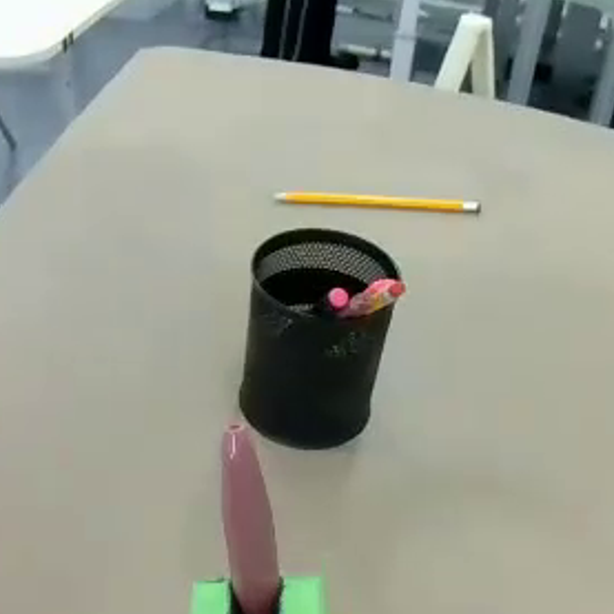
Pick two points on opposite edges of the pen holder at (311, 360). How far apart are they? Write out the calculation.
Actual span ≈ 12.5 cm
Opposite edges: (307, 445), (329, 231)
Apparent span = sqrt((329 - 307)^2 + (445 - 231)^2) = 215 px
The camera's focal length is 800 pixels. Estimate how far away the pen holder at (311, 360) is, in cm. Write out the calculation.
Depth = focal length * actual span / apparent span = 800 * 12.5 / 215 = 46.5 cm
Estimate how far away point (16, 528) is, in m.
0.418
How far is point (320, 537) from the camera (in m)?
0.428
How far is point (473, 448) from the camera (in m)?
0.480
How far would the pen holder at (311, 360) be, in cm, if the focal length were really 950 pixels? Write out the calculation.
Depth = focal length * actual span / apparent span = 950 * 12.5 / 215 = 55.2 cm
